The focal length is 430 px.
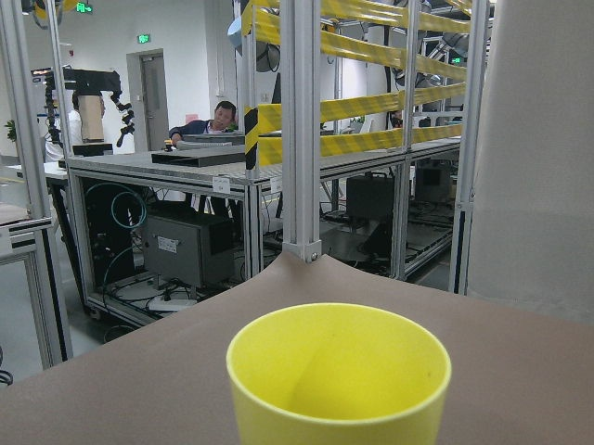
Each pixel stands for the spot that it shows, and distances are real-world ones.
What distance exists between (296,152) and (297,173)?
3.0 cm

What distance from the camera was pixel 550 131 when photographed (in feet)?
2.495

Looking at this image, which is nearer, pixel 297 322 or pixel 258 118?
pixel 297 322

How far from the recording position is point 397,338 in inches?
6.75

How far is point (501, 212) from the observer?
85.5 cm

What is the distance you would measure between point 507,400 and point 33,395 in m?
0.325

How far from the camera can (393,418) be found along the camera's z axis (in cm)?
12.7

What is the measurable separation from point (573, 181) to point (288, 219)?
512 mm

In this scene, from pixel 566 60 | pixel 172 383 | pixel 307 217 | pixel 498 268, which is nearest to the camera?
pixel 172 383

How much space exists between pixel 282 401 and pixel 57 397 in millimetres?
206

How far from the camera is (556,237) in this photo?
79.1 cm

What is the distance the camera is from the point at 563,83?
0.740 metres

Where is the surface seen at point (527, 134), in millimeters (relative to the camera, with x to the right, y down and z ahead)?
(423, -164, 789)

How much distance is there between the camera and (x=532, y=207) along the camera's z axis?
0.803m

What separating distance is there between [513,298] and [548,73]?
434 millimetres

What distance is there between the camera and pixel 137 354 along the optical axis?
14.05 inches

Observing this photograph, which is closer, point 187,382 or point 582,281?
point 187,382

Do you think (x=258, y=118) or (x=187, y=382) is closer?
(x=187, y=382)

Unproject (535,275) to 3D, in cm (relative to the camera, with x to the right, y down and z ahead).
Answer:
(46.8, 10.1, 84.2)

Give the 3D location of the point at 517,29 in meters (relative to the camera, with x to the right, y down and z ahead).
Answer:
(0.405, -0.359, 0.789)

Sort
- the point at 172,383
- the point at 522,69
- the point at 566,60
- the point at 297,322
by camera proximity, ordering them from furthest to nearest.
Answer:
the point at 522,69 → the point at 566,60 → the point at 172,383 → the point at 297,322

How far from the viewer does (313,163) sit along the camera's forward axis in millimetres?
633

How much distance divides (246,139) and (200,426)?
1.139 metres
